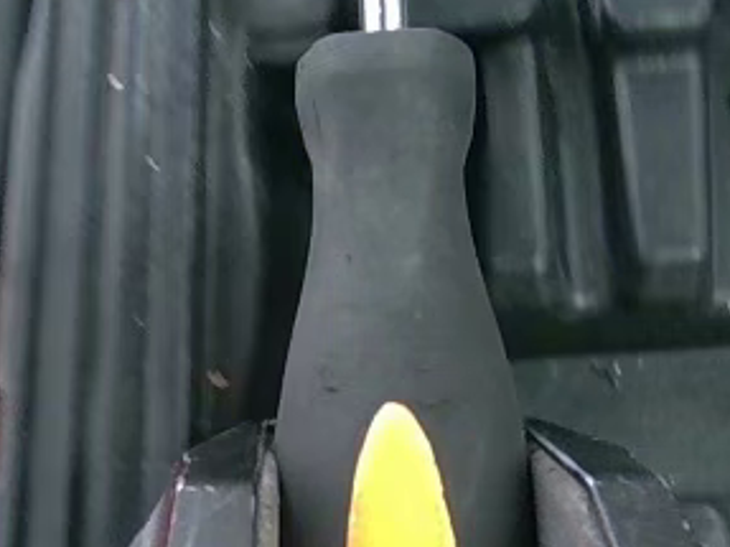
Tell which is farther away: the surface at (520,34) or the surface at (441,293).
the surface at (520,34)
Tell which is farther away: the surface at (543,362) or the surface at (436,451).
the surface at (543,362)
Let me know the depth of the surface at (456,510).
~8 centimetres
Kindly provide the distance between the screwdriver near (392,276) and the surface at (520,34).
~4 centimetres
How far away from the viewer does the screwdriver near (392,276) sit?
~9 centimetres
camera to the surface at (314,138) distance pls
~9 centimetres
